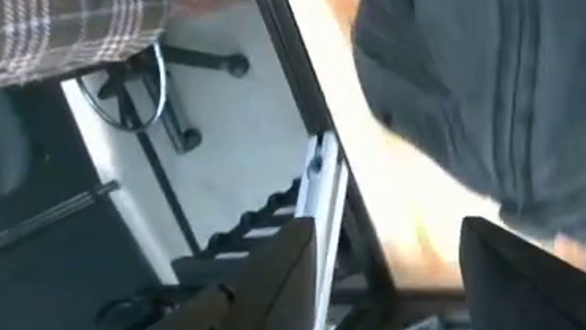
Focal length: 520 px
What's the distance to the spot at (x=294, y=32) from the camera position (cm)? 31.3cm
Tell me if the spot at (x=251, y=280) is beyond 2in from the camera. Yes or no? Yes
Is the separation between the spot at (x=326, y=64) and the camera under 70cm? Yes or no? Yes
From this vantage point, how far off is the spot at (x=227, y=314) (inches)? 2.6in
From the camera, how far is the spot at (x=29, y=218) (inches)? 64.0in
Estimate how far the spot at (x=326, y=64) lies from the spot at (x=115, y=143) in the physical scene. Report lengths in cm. 149.0cm
